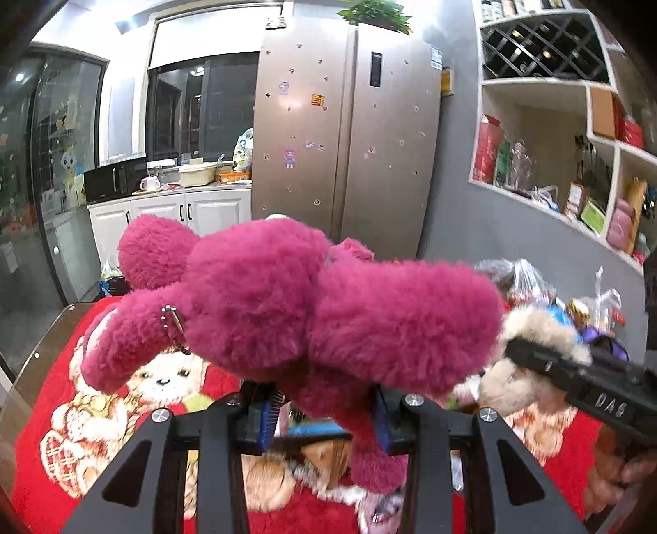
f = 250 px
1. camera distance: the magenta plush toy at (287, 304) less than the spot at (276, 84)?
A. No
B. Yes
B. Yes
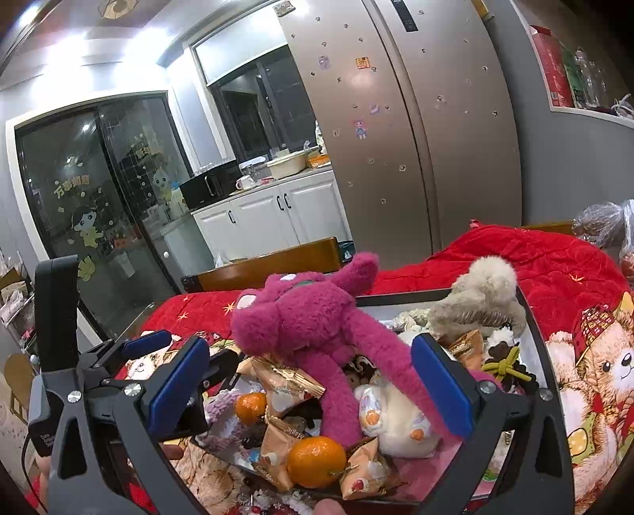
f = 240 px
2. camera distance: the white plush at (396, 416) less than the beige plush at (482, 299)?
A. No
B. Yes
B. Yes
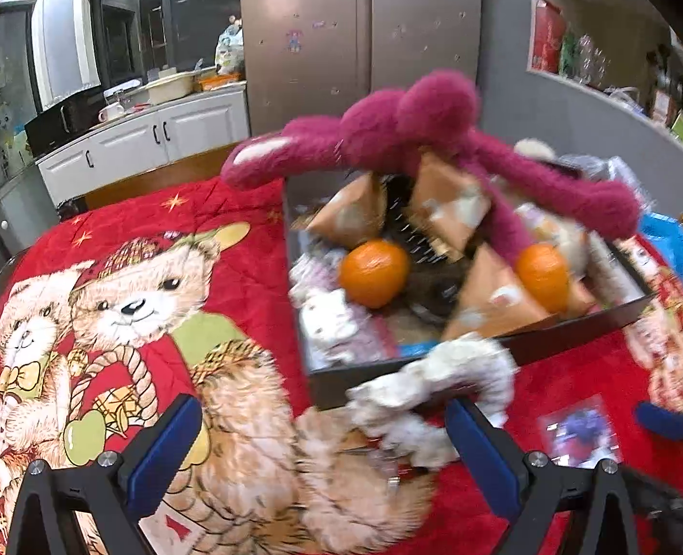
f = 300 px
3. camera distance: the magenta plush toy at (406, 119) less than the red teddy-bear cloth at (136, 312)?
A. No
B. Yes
B. Yes
